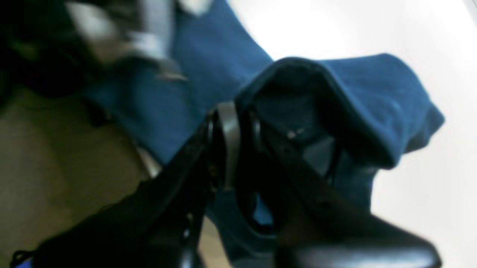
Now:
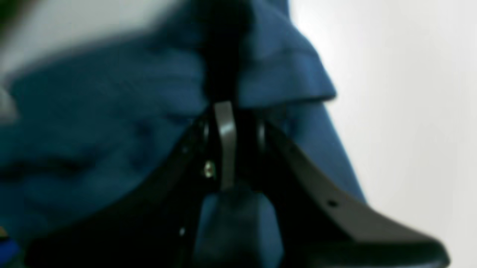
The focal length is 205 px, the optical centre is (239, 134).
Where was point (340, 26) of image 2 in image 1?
[326, 32]
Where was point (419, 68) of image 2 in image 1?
[376, 51]
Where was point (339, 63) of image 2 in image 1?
[329, 52]
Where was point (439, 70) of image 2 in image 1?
[388, 51]
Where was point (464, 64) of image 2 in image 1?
[403, 46]
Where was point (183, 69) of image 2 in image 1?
[248, 60]
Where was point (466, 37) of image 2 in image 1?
[400, 30]
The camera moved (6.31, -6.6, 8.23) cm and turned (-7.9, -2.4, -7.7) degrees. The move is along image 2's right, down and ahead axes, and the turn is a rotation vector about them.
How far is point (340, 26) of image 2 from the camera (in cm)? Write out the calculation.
In image 1: (326, 32)
Lens distortion: small
With the camera's turn undone = (326, 32) rotated by (7.9, 2.4, 7.7) degrees = (360, 6)
Shift in x = 360 - 340 = 20 px
Pixels from centre = 360 - 239 = 121 px
Depth = (focal length · move right - pixels from centre · move ahead) / shift = (205 · 6.31 - 121 · 8.23) / 20 = (1293.55 - 995.83) / 20 = 297.72 / 20 = 14.9 cm
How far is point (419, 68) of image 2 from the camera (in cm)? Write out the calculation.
In image 1: (376, 51)
Lens distortion: small
With the camera's turn undone = (376, 51) rotated by (7.9, 2.4, 7.7) degrees = (411, 35)
Shift in y = 35 - 68 = -33 px
Pixels from centre = 35 - 134 = -99 px
Depth = (focal length · move down - pixels from centre · move ahead) / shift = (205 · (-6.6) - (-99) · 8.23) / (-33) = (-1353 - (-814.77)) / (-33) = -538.23 / (-33) = 16.3 cm
